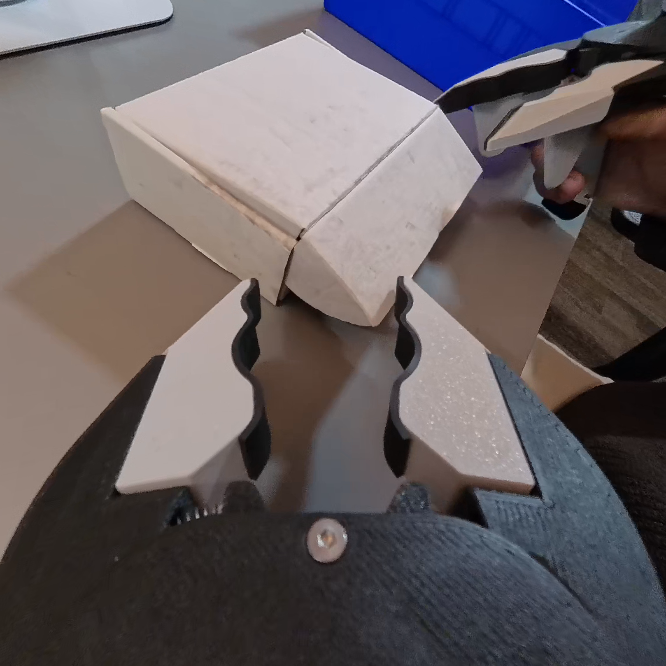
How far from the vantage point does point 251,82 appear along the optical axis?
0.171m

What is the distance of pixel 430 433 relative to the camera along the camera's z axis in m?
0.072

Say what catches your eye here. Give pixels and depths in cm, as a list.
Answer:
- closed white box [280, 158]: 15.0 cm

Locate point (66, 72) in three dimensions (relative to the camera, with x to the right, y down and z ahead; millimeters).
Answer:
(-175, -173, 208)

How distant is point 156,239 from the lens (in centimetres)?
18.0

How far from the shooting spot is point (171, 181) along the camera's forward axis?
0.150 metres

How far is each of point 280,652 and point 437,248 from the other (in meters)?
0.237

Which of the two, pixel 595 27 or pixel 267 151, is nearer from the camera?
pixel 267 151

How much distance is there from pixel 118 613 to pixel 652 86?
0.285 m

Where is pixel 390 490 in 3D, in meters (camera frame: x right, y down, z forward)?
(0.027, 0.074, 0.163)

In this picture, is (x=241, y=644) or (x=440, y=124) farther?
(x=440, y=124)

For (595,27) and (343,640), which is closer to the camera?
(343,640)

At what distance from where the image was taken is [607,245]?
1.665 metres

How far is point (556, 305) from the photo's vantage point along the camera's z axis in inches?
53.39

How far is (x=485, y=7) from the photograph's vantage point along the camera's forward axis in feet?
0.884

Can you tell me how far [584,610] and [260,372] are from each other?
0.141 metres

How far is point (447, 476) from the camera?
66 millimetres

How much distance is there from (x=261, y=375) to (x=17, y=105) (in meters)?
0.218
